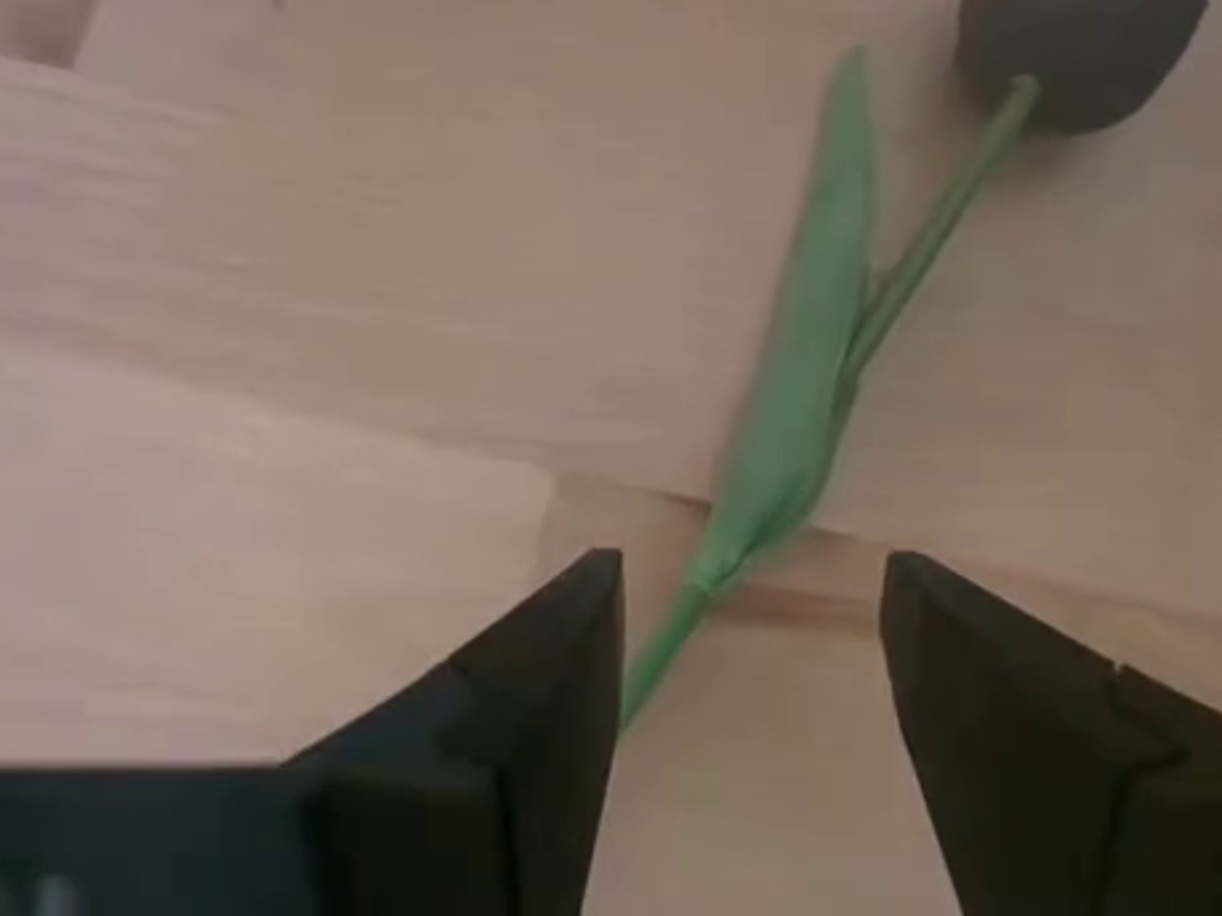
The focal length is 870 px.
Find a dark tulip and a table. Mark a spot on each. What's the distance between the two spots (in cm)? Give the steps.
Dark tulip: pixel (1074, 19), depth ≈ 13.4 cm
Table: pixel (230, 358), depth ≈ 14.2 cm
Offset across the image ≈ 14.5 cm
Depth offset = 14.2 − 13.4 = 0.8 cm
Straight-line distance = √(offset across the image² + depth offset²) = √(14.5² + 0.8²) = 14.5 cm
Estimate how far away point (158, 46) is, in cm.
14.7
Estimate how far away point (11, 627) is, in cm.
13.4
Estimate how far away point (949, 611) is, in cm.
8.1
